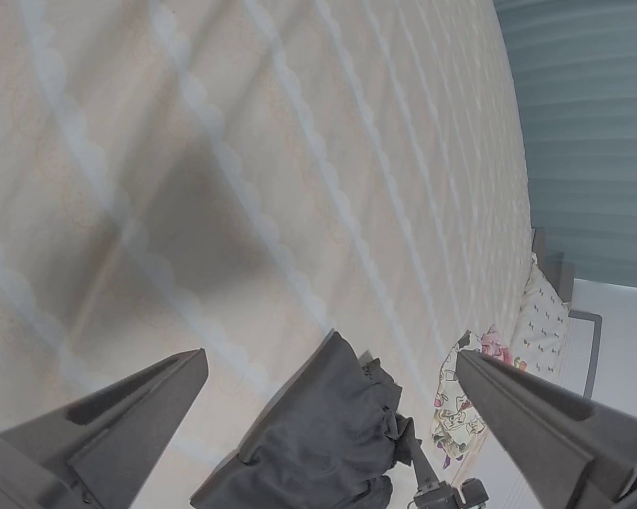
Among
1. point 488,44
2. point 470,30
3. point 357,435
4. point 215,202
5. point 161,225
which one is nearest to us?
point 161,225

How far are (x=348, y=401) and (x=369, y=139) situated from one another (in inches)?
10.47

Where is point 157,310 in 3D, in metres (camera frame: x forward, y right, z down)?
(0.155, -0.100, 0.036)

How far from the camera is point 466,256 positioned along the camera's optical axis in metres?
0.481

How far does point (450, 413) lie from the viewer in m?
0.486

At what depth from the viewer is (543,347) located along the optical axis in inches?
39.89

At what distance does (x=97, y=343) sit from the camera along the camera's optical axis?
0.432 feet

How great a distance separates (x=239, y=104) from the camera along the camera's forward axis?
6.52 inches

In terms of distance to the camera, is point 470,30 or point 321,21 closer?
point 321,21

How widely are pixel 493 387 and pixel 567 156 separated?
1616 millimetres

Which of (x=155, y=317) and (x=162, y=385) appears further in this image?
(x=155, y=317)

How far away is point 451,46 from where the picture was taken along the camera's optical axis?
369mm

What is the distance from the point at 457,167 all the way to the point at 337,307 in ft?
1.080

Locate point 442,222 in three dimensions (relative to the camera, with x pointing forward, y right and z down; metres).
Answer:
(0.391, 0.189, -0.047)

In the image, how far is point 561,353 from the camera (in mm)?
1066

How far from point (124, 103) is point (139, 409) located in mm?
152

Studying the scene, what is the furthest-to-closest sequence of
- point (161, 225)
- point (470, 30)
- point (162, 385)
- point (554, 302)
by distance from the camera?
point (554, 302) > point (470, 30) > point (161, 225) > point (162, 385)

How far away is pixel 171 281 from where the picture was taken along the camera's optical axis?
15.9 cm

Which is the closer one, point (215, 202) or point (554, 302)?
point (215, 202)

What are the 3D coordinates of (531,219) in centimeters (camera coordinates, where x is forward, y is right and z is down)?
(140.2, 132.4, -19.2)

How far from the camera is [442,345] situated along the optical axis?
0.469 m

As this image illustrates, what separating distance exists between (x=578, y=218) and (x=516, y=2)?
3.911 ft

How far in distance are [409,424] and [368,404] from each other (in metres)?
0.153
